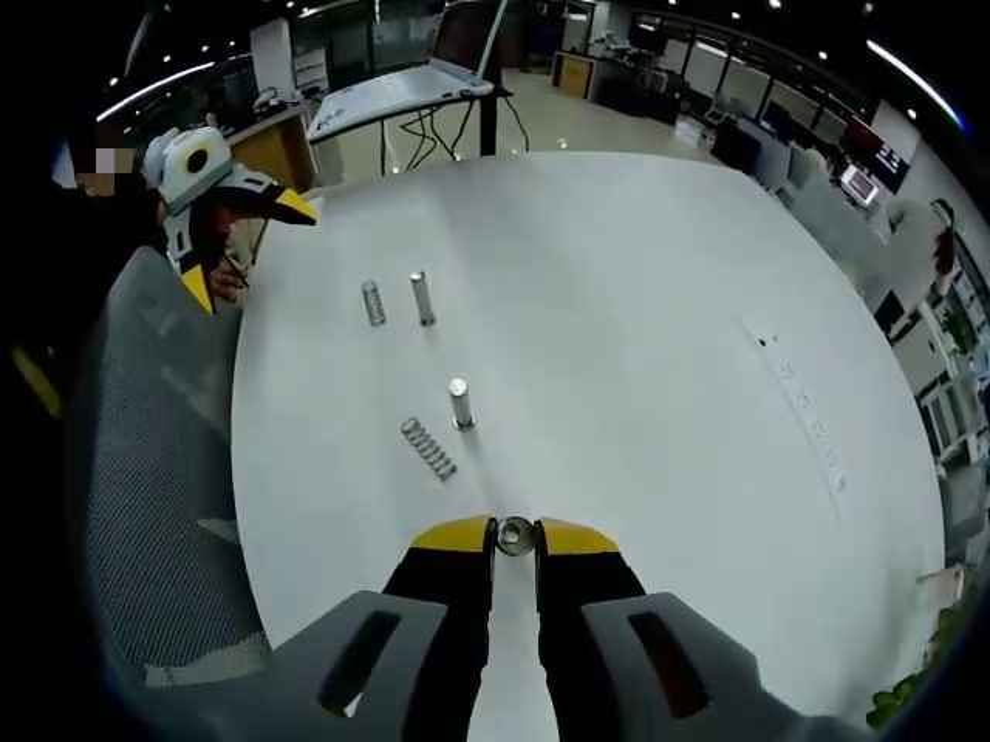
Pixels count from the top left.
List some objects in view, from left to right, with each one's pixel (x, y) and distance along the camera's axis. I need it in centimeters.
- metal spring: [372, 297], 29.8 cm
- metal spring: [412, 428], 24.5 cm

